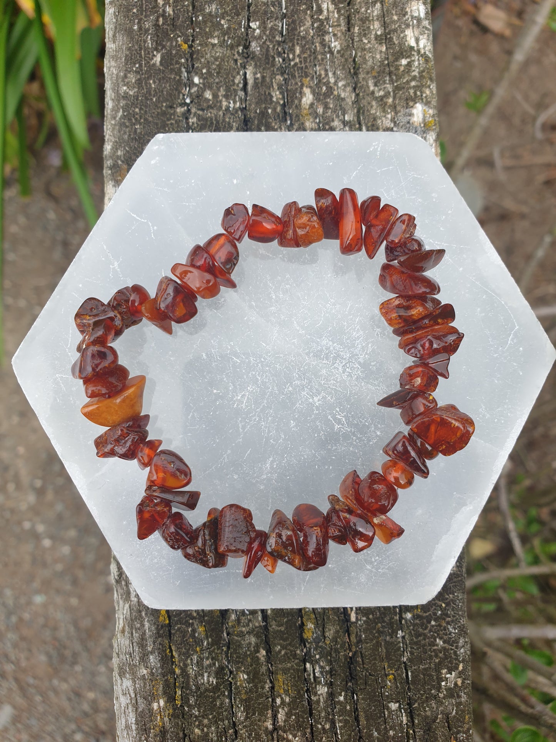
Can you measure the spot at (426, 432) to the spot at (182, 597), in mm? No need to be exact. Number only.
54

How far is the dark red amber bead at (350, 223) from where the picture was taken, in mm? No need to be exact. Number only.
128

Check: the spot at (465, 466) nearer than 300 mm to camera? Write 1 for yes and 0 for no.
1

